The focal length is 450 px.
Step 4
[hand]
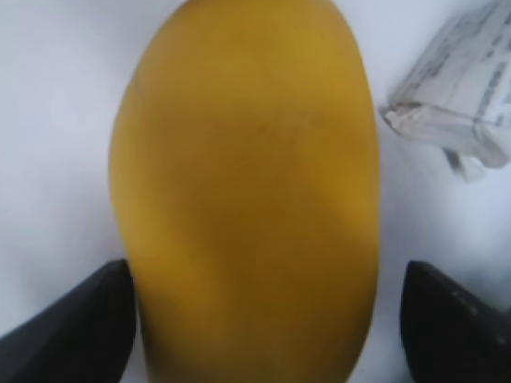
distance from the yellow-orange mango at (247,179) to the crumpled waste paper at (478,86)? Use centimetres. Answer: 7.0
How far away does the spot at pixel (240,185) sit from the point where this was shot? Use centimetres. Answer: 8.3
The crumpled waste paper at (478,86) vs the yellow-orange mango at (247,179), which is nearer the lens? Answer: yellow-orange mango
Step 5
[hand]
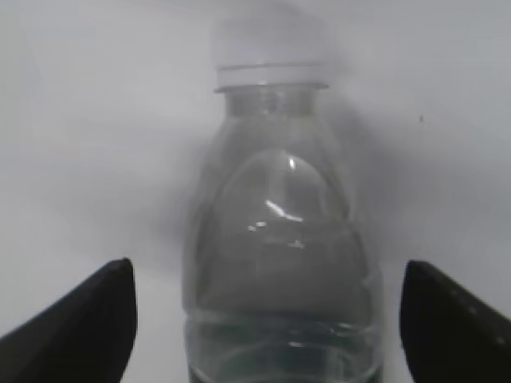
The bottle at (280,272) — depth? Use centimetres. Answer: 15.5
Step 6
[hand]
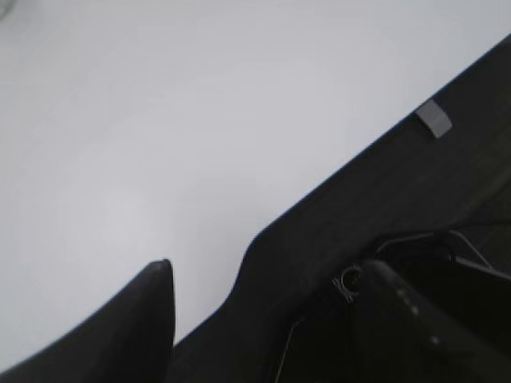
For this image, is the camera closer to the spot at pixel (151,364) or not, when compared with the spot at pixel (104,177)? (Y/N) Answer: Y
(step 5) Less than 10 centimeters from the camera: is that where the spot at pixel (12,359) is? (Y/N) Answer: Y
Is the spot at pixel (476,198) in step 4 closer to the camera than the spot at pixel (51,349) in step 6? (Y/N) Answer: N
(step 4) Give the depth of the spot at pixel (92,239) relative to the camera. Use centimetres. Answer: 13.3
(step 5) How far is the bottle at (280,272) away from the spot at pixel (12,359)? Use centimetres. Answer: 9.3
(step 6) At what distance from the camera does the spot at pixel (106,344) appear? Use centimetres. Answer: 8.0
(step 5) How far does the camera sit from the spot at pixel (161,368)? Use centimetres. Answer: 17.7
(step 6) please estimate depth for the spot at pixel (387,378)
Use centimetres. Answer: 10.0
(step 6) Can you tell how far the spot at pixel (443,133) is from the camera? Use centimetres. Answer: 113.3
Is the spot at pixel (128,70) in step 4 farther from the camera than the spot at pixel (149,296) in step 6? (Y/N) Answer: Y
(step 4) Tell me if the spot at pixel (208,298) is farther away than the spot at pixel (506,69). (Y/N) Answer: N
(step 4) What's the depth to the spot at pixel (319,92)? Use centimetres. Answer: 8.7
